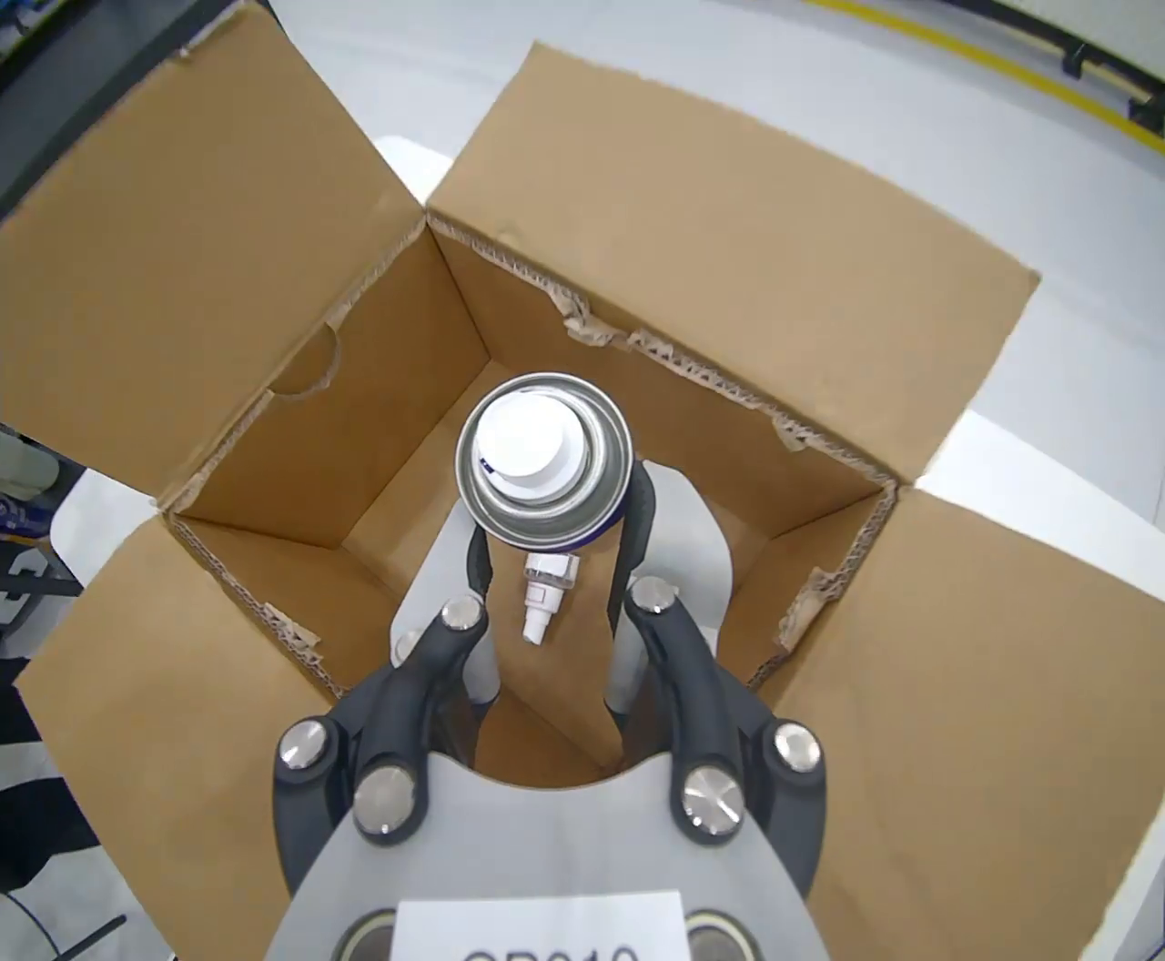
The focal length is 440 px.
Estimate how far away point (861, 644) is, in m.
0.176
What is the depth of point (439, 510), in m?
0.368
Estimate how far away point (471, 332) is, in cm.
36.5
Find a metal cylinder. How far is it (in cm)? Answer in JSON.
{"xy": [531, 519], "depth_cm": 10.0}
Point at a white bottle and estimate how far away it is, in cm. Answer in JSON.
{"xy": [552, 575], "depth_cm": 31.8}
